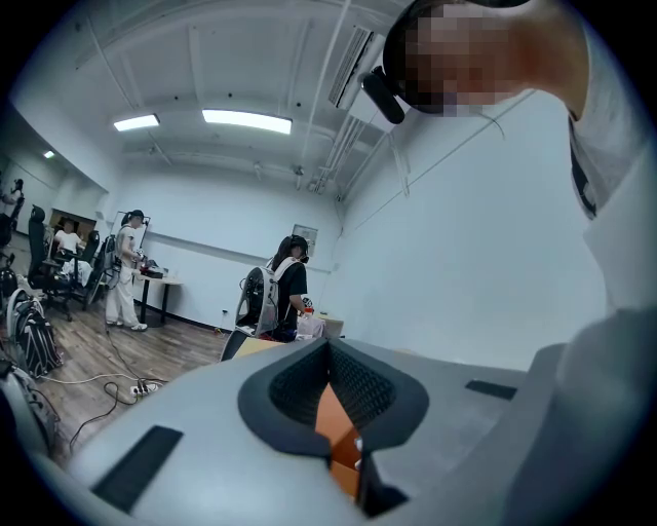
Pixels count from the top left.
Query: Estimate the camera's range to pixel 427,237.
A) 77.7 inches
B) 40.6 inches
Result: B
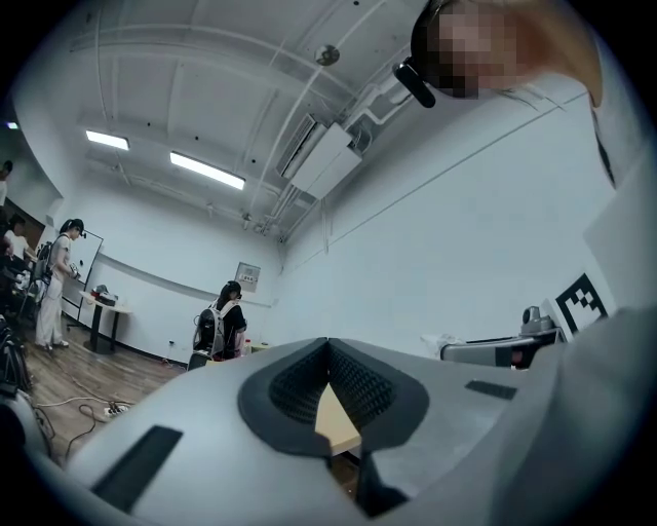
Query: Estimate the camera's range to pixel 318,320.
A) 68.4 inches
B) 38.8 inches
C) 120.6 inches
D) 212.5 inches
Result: A
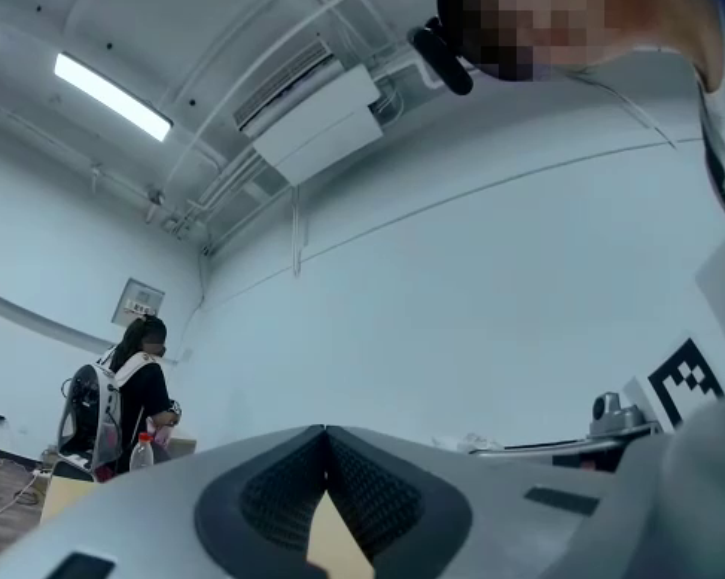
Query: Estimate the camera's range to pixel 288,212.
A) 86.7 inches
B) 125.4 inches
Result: A
